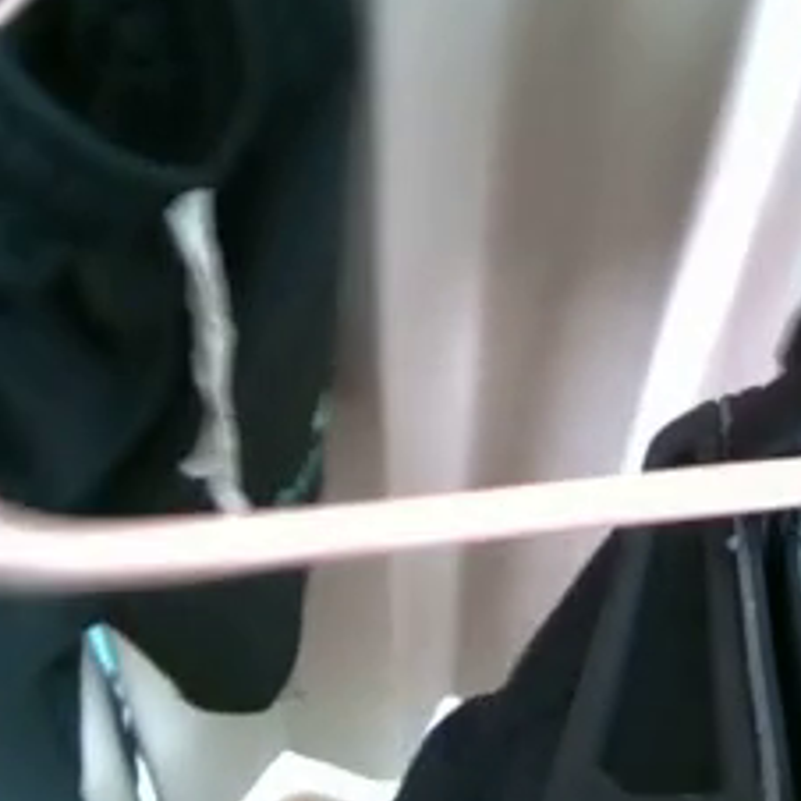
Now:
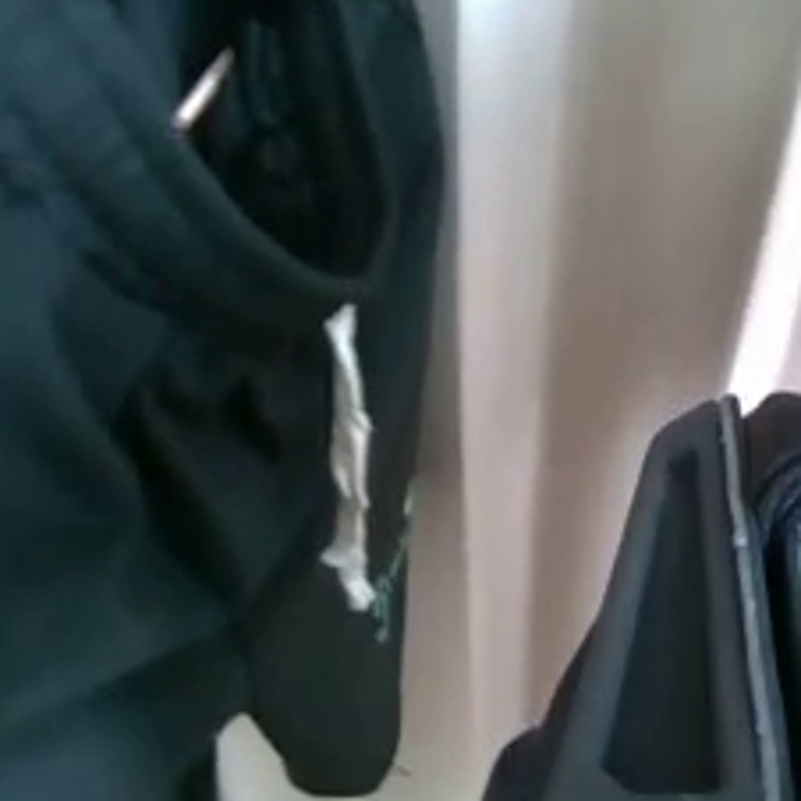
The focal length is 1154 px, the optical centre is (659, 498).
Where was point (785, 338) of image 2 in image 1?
[725, 269]
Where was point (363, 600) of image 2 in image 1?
[239, 513]
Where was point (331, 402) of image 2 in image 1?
[183, 300]
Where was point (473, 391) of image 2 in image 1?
[392, 302]
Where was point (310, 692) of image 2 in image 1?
[180, 603]
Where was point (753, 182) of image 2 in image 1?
[695, 102]
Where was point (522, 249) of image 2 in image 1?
[448, 156]
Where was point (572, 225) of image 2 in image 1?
[502, 133]
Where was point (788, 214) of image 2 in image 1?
[732, 139]
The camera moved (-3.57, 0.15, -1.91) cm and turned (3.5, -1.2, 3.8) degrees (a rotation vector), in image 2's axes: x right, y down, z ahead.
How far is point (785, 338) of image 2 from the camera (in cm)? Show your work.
In image 1: (725, 269)
Lens distortion: small
Without the rotation = (725, 269) rotated by (-3.5, 1.2, -3.8) degrees = (736, 337)
Disparity in x = 736 - 785 = -49 px
Pixels from centre = 736 - 659 = 77 px
Depth = (focal length · move right - pixels from centre · move ahead) / disparity = (1154 · (-3.57) - 77 · (-1.91)) / (-49) = (-4119.78 - (-147.07)) / (-49) = -3972.71 / (-49) = 81.1 cm
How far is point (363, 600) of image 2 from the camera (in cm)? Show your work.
In image 1: (239, 513)
Lens distortion: small
Without the rotation = (239, 513) rotated by (-3.5, 1.2, -3.8) degrees = (269, 610)
Disparity in x = 269 - 363 = -94 px
Pixels from centre = 269 - 659 = -390 px
Depth = (focal length · move right - pixels from centre · move ahead) / disparity = (1154 · (-3.57) - (-390) · (-1.91)) / (-94) = (-4119.78 - 744.9) / (-94) = -4864.68 / (-94) = 51.8 cm
